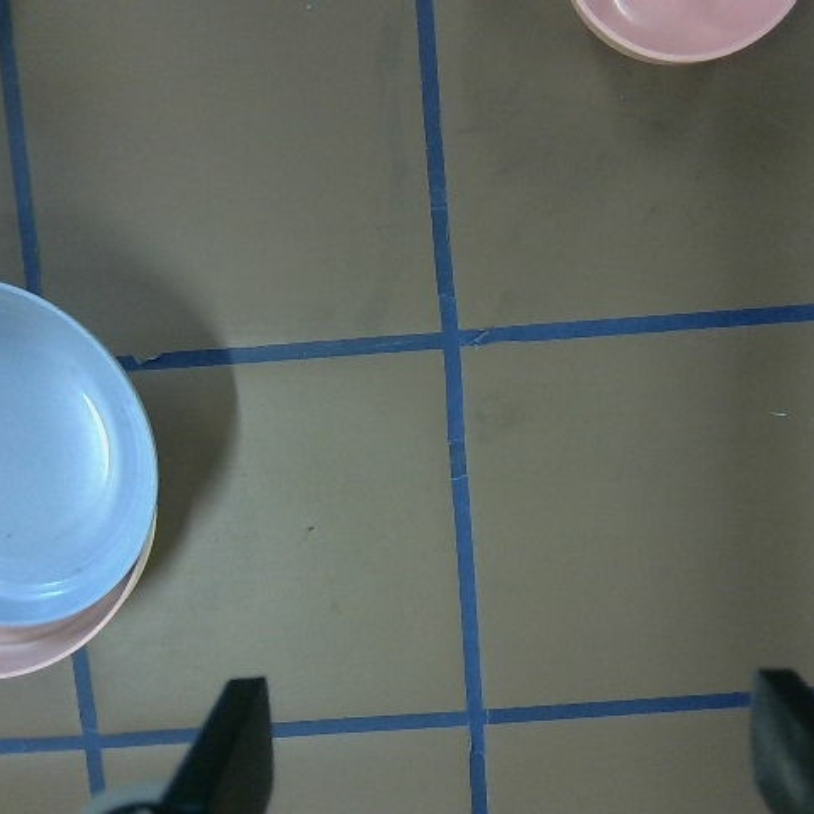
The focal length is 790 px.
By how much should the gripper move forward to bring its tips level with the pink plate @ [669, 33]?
31.2 cm
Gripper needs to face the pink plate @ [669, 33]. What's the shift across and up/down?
11.2 cm to the right and 23.6 cm up
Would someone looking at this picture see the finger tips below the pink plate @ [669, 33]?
yes
